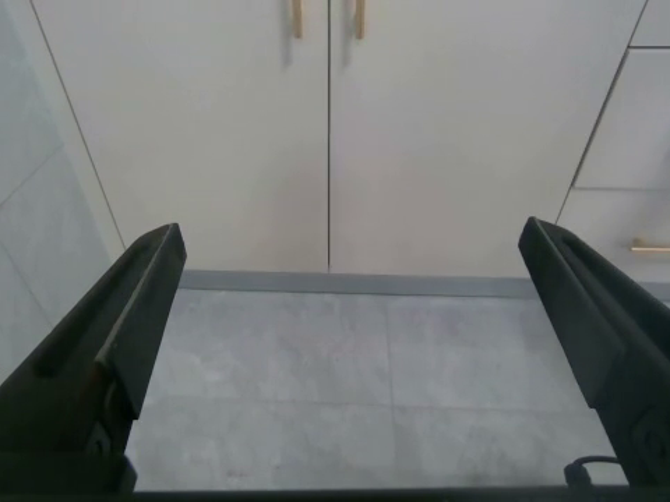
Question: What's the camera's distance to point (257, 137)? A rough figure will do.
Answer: The z-distance from the camera to point (257, 137) is 70 centimeters.

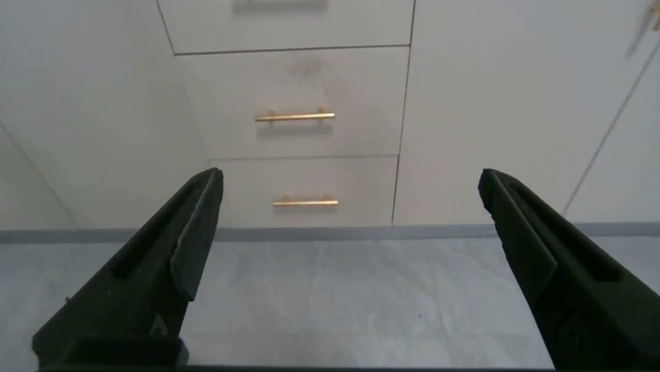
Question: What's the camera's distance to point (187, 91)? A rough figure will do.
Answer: The z-distance from the camera to point (187, 91) is 61 centimeters.

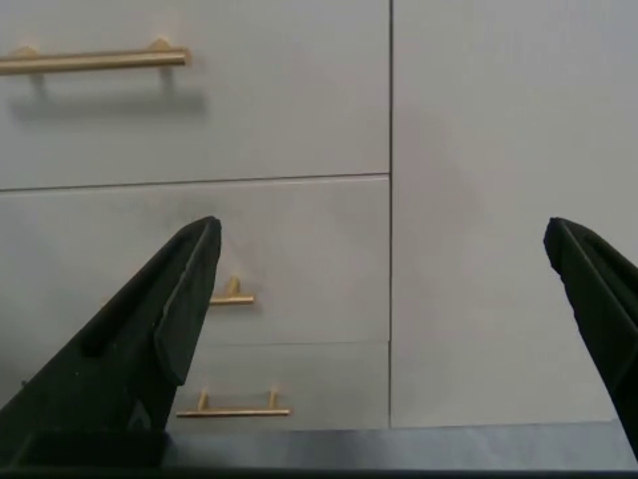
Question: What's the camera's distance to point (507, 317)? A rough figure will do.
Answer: The z-distance from the camera to point (507, 317) is 45 centimeters.

